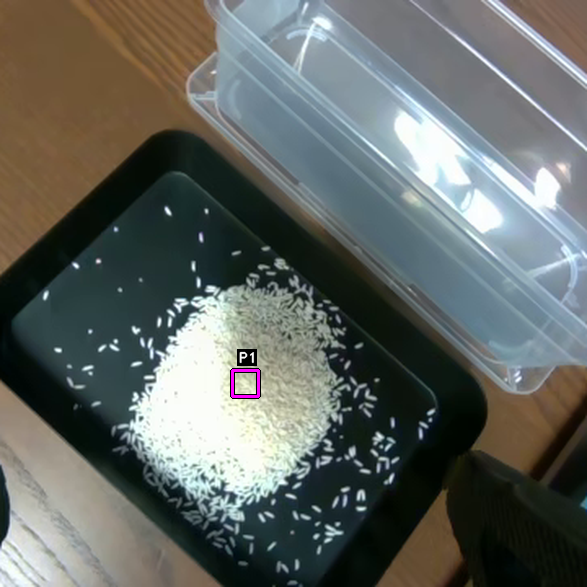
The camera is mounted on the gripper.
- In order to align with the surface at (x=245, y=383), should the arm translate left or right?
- Right, no doubt.
